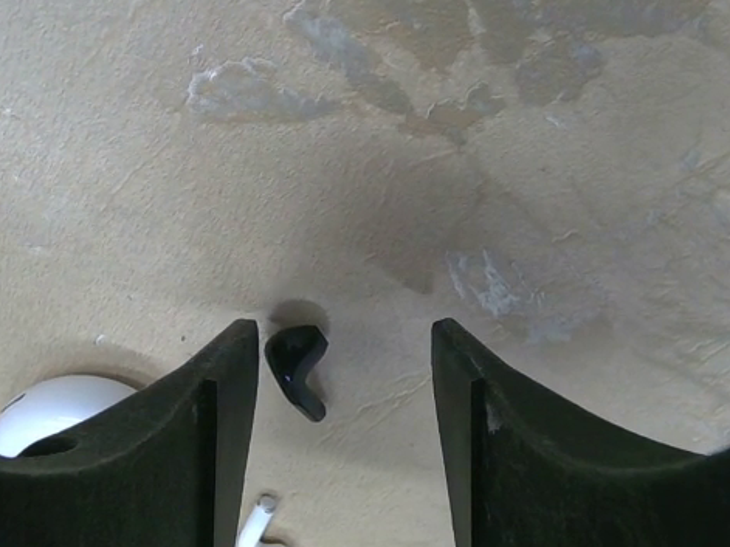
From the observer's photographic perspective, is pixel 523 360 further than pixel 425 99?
Yes

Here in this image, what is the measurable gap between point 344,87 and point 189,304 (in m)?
0.068

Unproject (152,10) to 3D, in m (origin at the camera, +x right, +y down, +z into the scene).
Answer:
(-0.044, -0.055, 0.124)

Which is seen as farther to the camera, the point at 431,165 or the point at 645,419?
the point at 645,419

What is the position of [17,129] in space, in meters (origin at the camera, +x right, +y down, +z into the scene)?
(-0.078, -0.032, 0.133)

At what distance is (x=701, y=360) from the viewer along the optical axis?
0.180 metres

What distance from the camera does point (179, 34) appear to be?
127 millimetres

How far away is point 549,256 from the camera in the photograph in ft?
0.524

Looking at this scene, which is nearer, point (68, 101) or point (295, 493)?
point (68, 101)

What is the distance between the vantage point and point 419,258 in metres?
0.157

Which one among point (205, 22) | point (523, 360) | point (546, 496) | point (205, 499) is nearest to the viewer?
point (546, 496)

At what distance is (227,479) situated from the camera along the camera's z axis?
10.9 cm

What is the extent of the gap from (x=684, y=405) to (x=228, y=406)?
147 millimetres

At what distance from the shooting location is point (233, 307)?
15.9 centimetres

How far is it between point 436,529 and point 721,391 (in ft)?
0.328

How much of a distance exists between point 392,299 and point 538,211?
4.3 centimetres

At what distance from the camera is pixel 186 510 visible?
0.274ft

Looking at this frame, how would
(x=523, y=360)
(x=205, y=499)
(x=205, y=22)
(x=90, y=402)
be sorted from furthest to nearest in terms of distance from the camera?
(x=523, y=360) > (x=90, y=402) > (x=205, y=22) > (x=205, y=499)

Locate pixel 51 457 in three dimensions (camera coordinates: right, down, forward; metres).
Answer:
(-0.034, 0.020, 0.064)

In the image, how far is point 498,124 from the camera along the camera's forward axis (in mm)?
142

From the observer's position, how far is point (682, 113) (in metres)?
0.145

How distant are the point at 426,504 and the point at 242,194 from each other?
0.119m

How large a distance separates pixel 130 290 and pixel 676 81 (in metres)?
0.141
